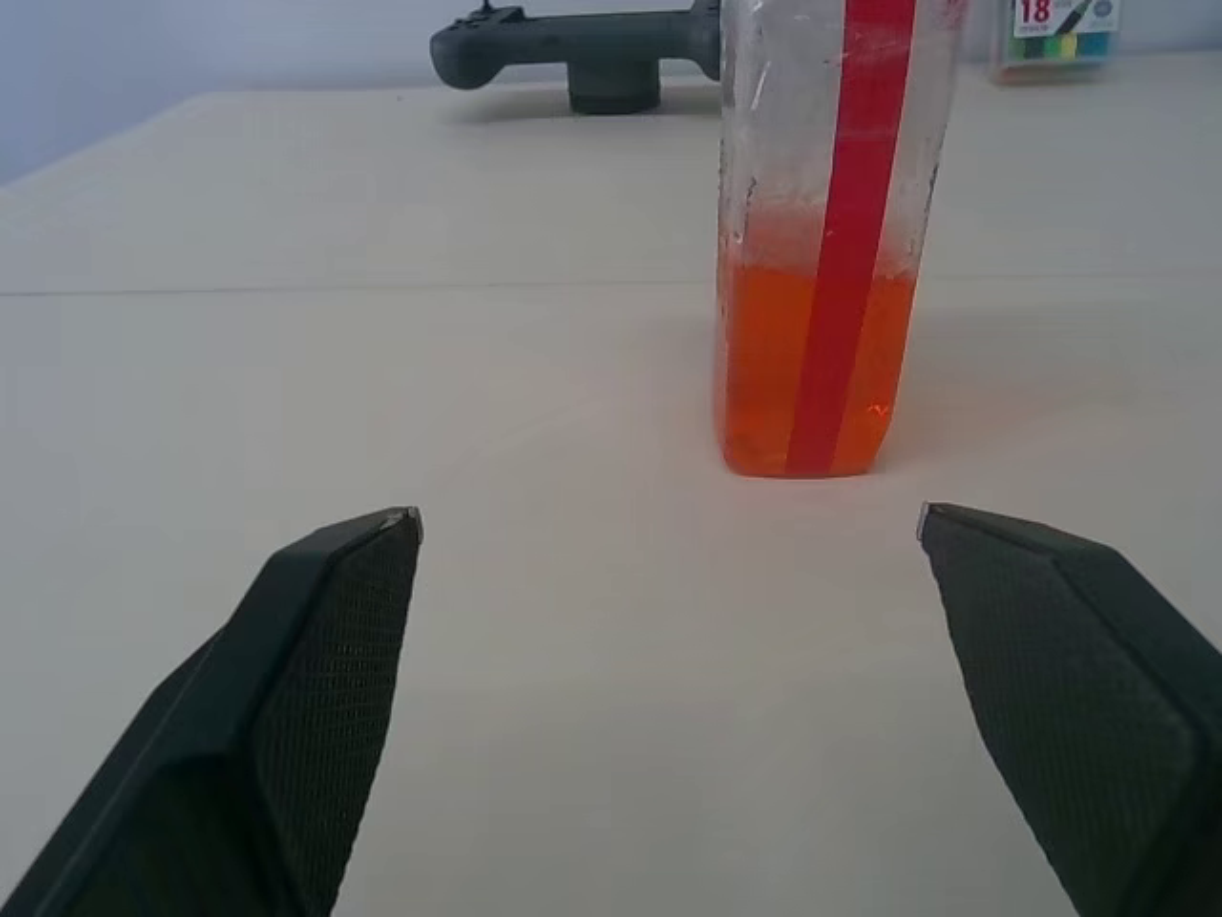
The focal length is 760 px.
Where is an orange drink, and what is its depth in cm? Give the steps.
Pixel: (762, 363)
Endpoints: (719, 236), (923, 240)
Size in pixels = √((923 - 719)² + (240 - 236)²) = 204 px
Real size ≈ 4.4 cm
Depth = focal length · real size / size in pixels = 760 · 4.4 / 204 = 16.4 cm
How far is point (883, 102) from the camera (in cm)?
14.4
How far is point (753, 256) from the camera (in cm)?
16.3
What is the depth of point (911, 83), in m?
0.143
